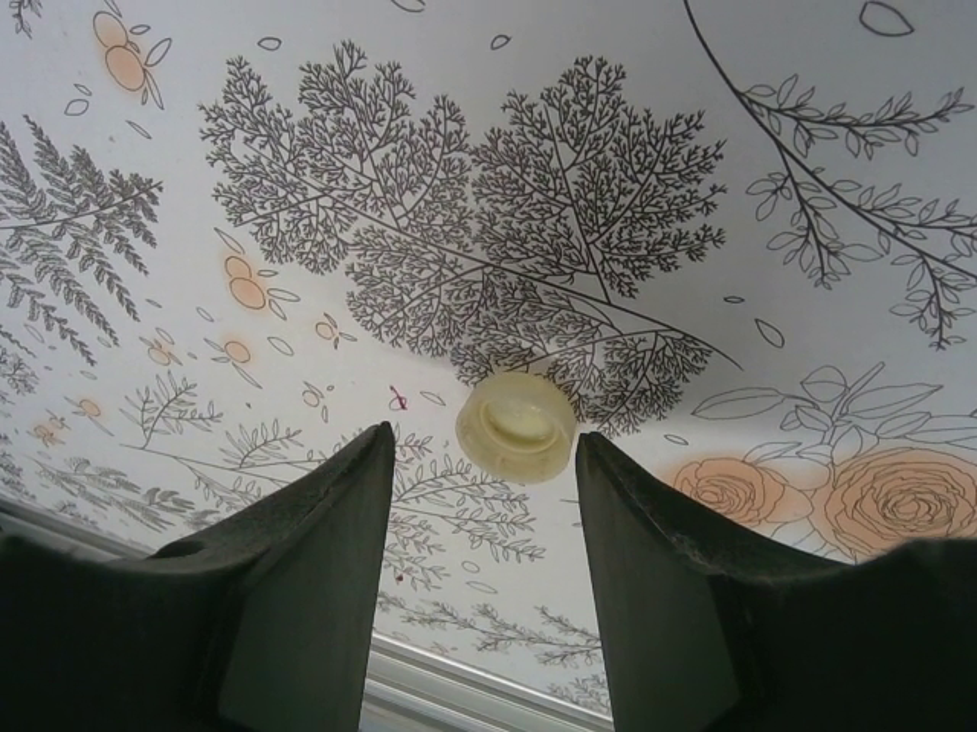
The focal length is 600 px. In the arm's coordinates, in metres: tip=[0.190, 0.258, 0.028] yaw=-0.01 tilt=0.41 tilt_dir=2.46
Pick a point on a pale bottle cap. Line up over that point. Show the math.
Pale bottle cap: at (516, 429)
Going straight down, the gripper lands at: (500, 410)
Error right in the picture ≈ 0.005 m
Error up in the picture ≈ -0.005 m
Picture right, in the arm's axes = (cos(yaw), sin(yaw)) = (cos(-0.01), sin(-0.01)) = (1.000, -0.010)
Picture up, in the arm's axes = (-sin(yaw), cos(yaw)) = (0.010, 1.000)
Move = error right * picture right + error up * picture up = 0.005 * (1.000, -0.010) + (-0.005) * (0.010, 1.000) = (0.005, -0.005) m
New position = tip + move = (0.190, 0.258) + (0.005, -0.005) = (0.195, 0.253) m
Length of the move = sqrt(0.005^2 + (-0.005)^2) = 0.007 m
Lined up already (within 0.02 m)? 0.007 < 0.02, so yes
